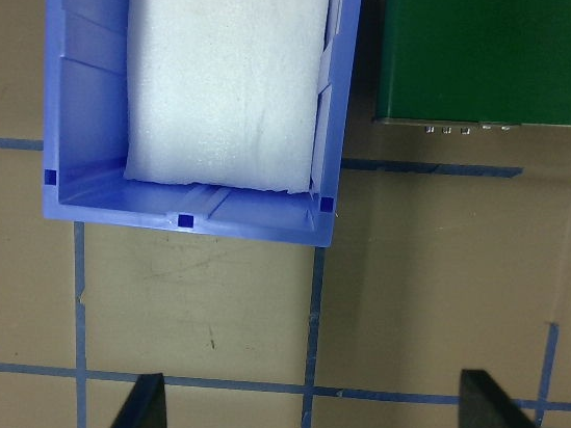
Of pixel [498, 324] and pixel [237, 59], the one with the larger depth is pixel [498, 324].
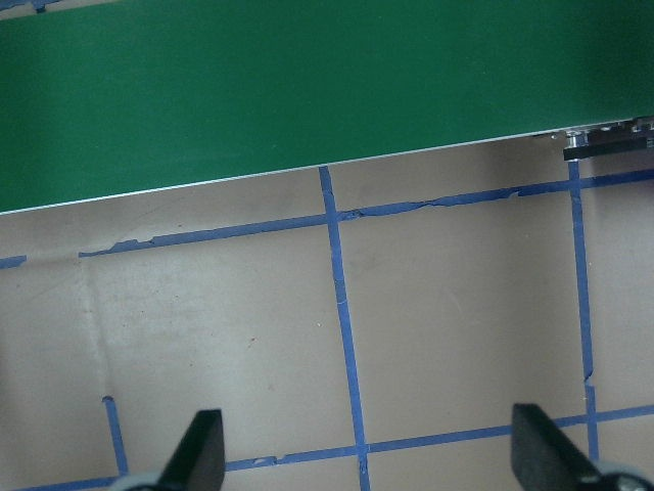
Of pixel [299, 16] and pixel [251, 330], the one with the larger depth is pixel [251, 330].
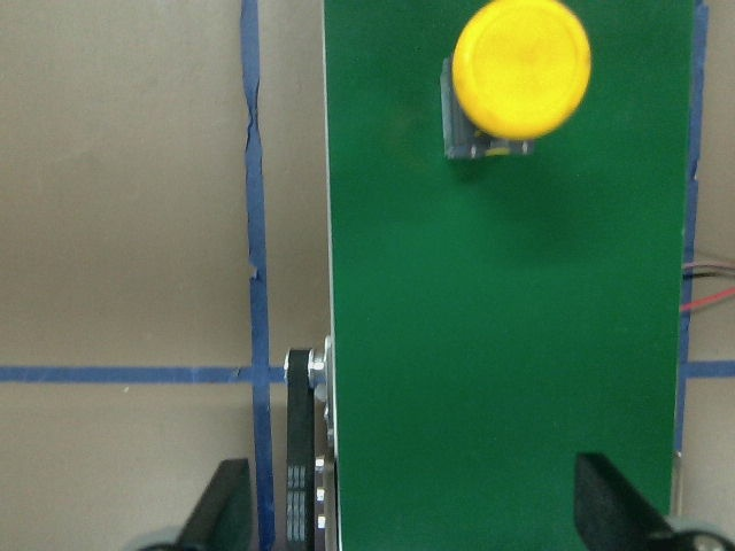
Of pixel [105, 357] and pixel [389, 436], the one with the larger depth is pixel [105, 357].
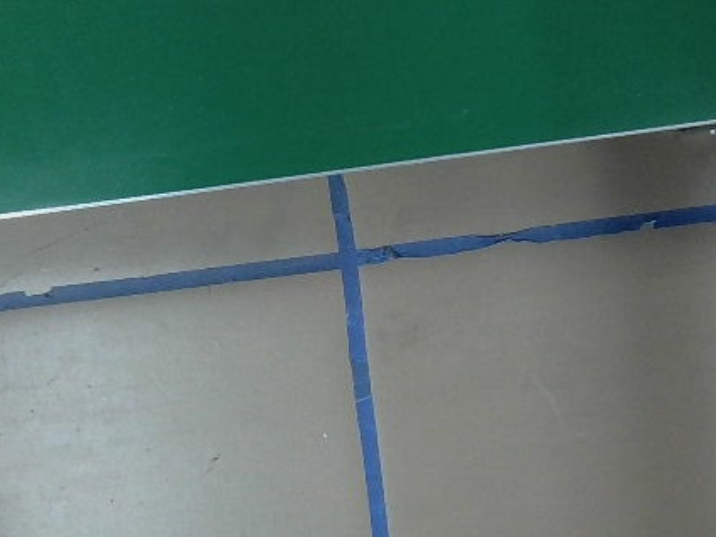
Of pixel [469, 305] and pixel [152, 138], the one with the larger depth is pixel [469, 305].
